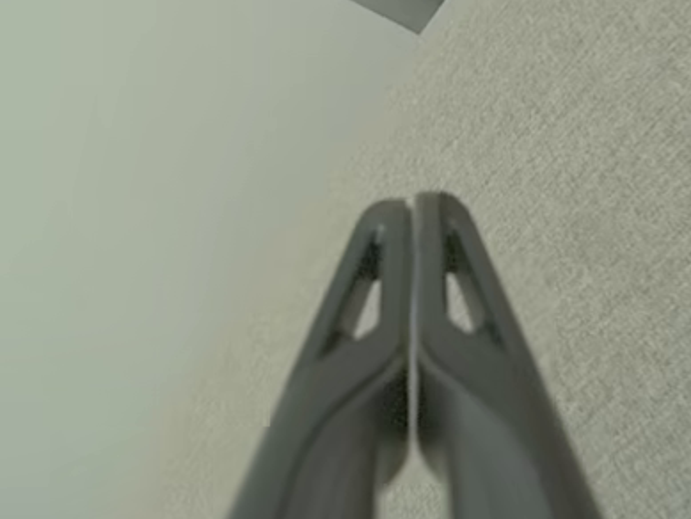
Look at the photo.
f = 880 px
What distance is point (526,66) from the camera at?
=> approx. 0.313 meters
is point (39,95) more distant from the lens than point (619,253)
Write 1 for yes and 0 for no.
=> 1
Point (407,119) vs point (222,217), which is nearer the lens?
=> point (407,119)
